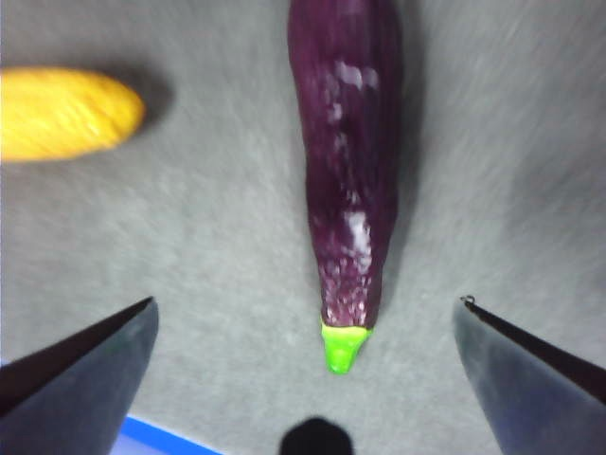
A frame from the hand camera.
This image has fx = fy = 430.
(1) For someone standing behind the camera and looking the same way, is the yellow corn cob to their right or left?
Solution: left
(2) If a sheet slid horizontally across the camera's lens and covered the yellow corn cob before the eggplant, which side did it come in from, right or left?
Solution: left
